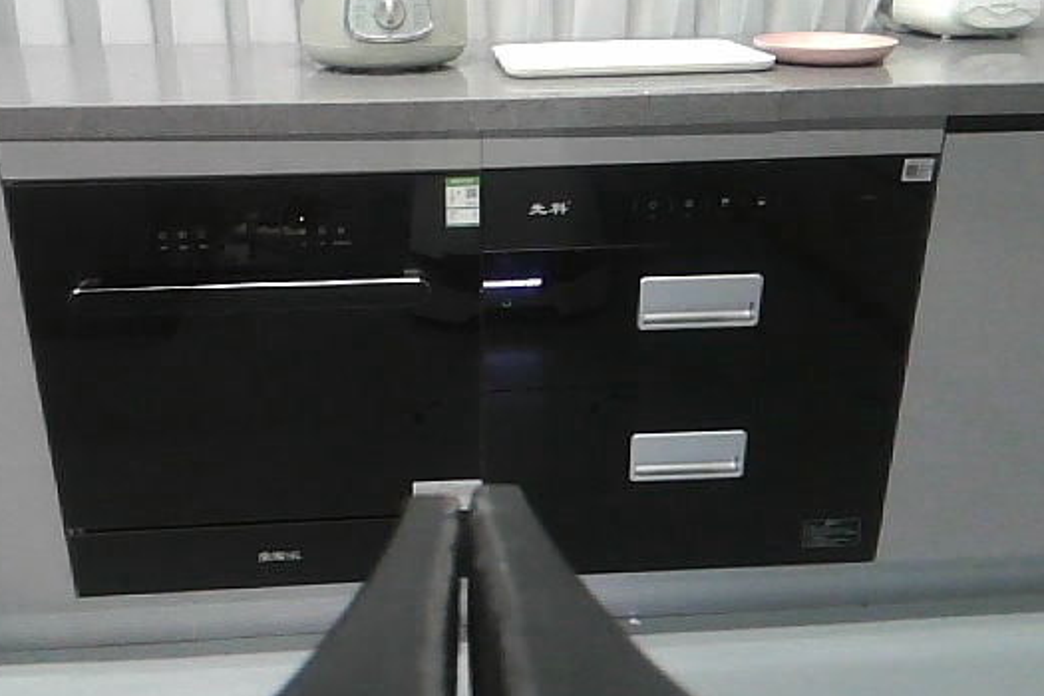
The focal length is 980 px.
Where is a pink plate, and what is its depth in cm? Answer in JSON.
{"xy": [790, 46], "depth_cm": 138.3}
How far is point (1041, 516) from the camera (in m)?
1.482
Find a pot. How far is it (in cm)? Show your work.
Position in the image: (366, 16)
Edges: (299, 17), (466, 17)
Span in pixels = 466 - 299 = 167 px
Actual span ≈ 23.8 cm
Depth = focal length · actual span / span in pixels = 980 · 23.8 / 167 = 139.7 cm
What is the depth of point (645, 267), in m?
1.298
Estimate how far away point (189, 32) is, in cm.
177.2
